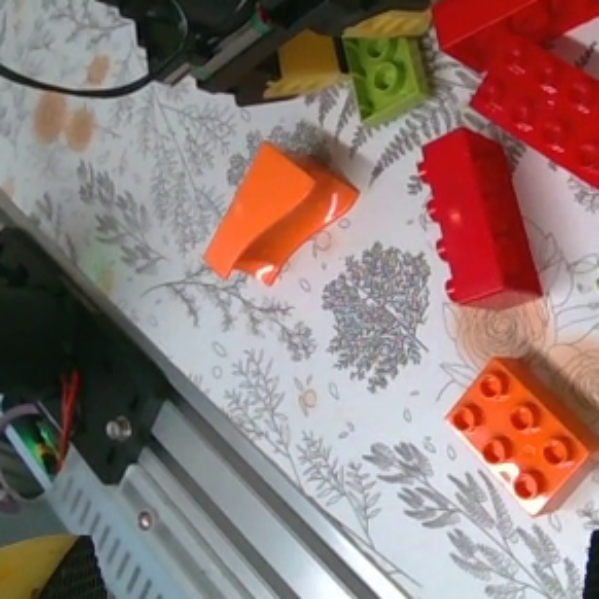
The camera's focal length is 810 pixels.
> If the right half of the photo were blacked out, could you still see the orange brick near (523, 431)?
no
> Is the claim 'the orange brick near (523, 431) is not on the left side of the photo' correct?
yes
